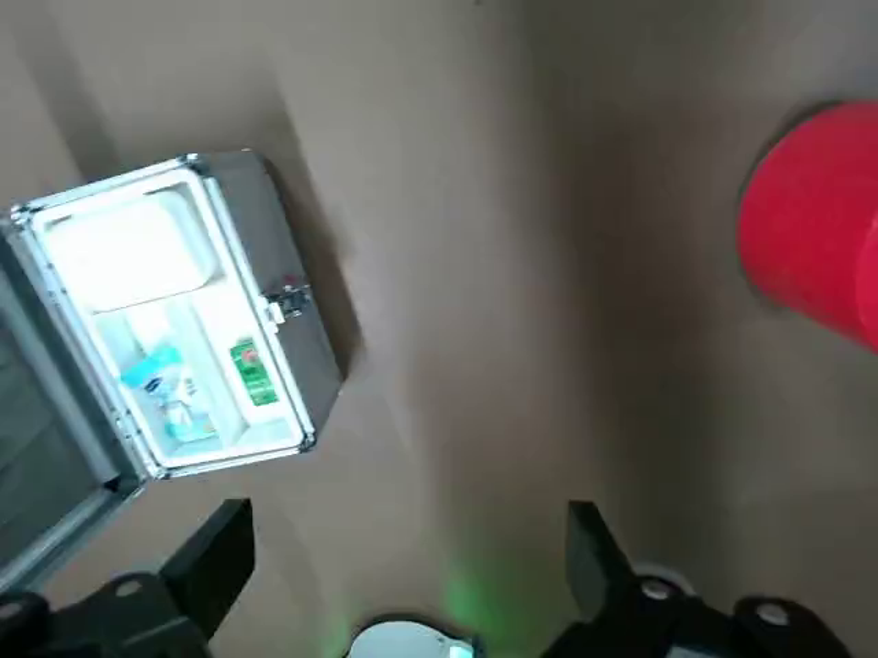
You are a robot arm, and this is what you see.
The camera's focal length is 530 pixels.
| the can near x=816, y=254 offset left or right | right: 27.2 centimetres |
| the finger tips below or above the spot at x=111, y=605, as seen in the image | above |
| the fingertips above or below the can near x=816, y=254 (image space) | below |
